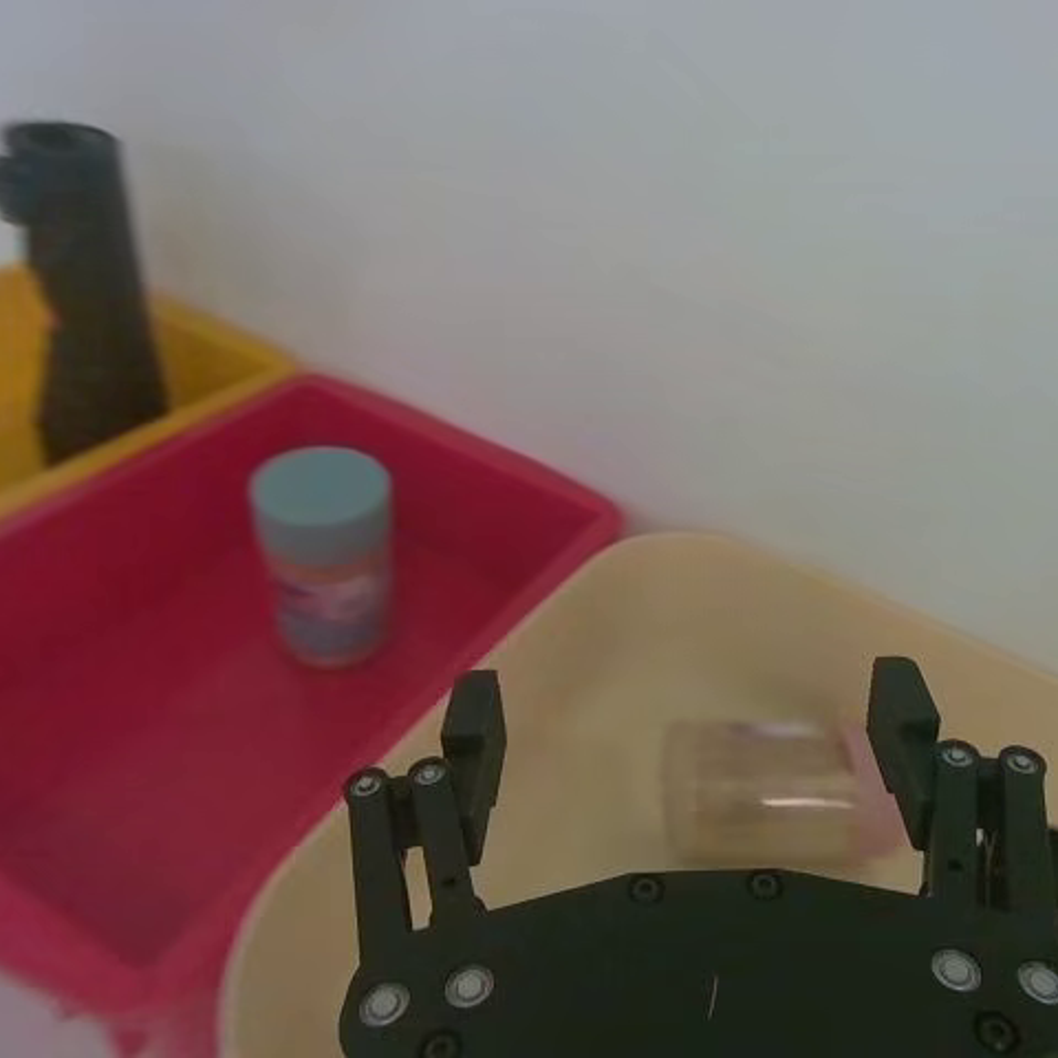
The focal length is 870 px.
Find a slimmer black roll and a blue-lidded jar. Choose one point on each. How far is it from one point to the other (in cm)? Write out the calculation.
Slimmer black roll: pixel (54, 181), depth: about 32.5 cm
Blue-lidded jar: pixel (322, 501), depth: about 31.4 cm
Gap in the image plane: about 16.1 cm
Depth gap = 32.5 - 31.4 = 1.1 cm
Straight-line distance = sqrt(gap in the image plane^2 + depth gap^2) = sqrt(16.1^2 + 1.1^2) = 16.1 cm
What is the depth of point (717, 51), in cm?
26.6
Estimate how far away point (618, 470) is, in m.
0.368
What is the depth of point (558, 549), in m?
0.375
